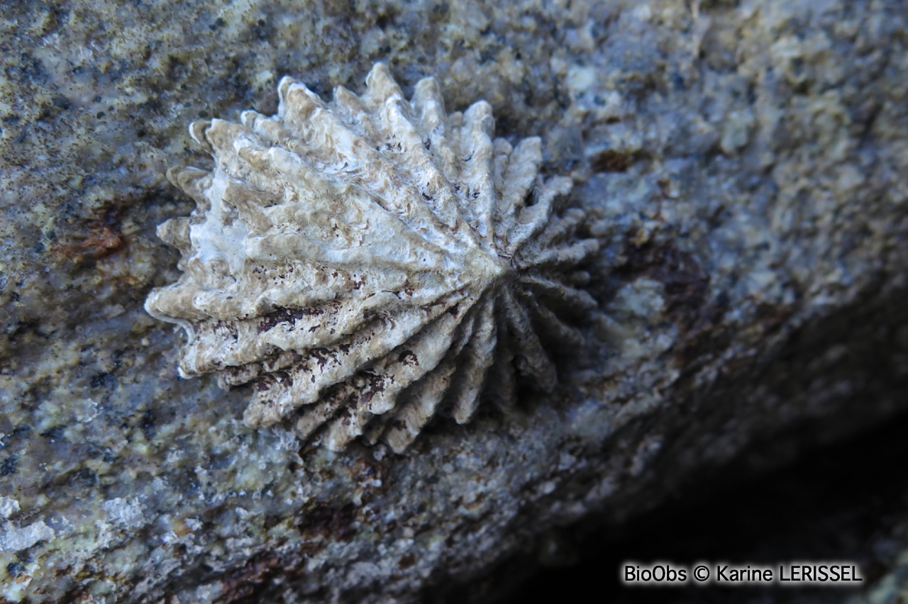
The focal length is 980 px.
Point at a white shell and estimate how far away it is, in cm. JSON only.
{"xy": [370, 263], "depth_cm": 7.1}
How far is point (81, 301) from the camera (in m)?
0.078
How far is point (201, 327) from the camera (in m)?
0.080
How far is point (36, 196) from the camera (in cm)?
7.6
